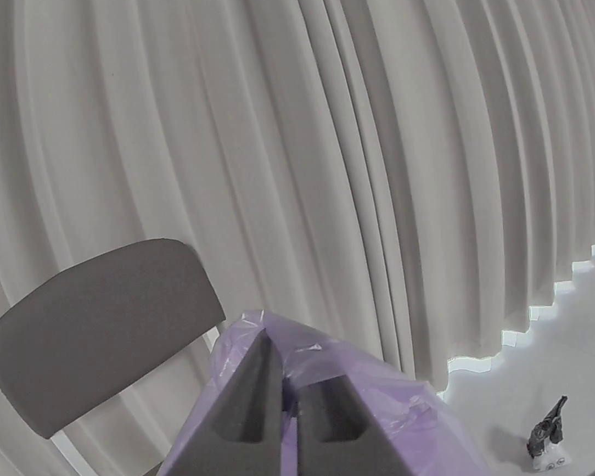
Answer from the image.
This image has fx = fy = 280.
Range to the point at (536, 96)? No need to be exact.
about 28 in
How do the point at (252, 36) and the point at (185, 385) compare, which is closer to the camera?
the point at (252, 36)
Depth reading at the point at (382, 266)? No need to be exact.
about 26 in
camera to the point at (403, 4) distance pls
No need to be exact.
about 23 in
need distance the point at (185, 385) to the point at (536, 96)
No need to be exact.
about 53 in
